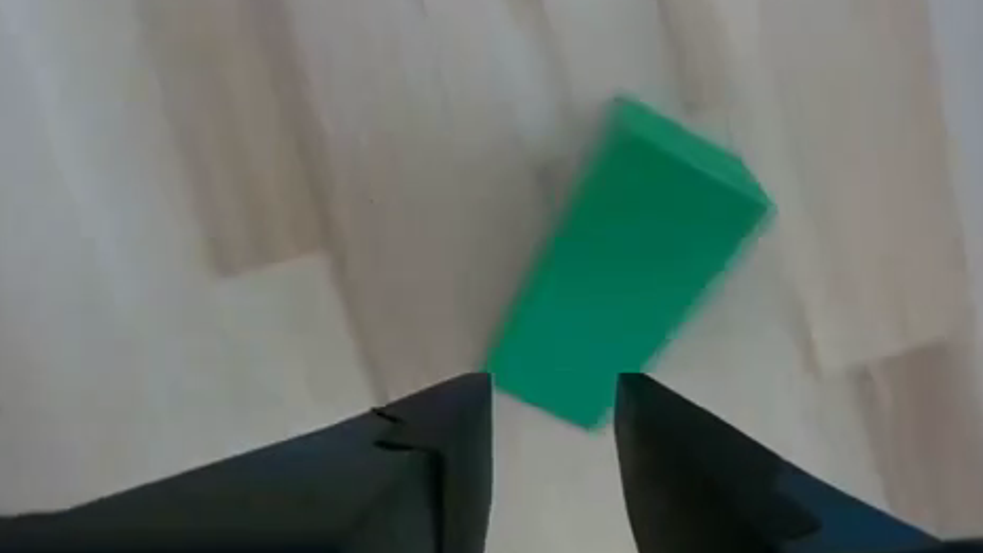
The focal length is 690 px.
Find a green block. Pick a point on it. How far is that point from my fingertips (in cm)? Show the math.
Where the fingertips would meet: pixel (558, 406), depth ≈ 11.0 cm
Green block: pixel (626, 261), depth ≈ 12.7 cm
Forward = object depth − fingertip depth = 12.7 − 11.0 = 1.7 cm
Right of the fingertips ≈ 1.4 cm
Down from the fingertips ≈ -2.4 cm
Straight-line distance = √(forward² + right² + down²) = √(1.7² + 1.4² + (-2.4)²) = 3.3 cm
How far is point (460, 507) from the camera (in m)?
0.072
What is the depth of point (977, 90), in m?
0.145
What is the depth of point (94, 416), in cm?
14.0
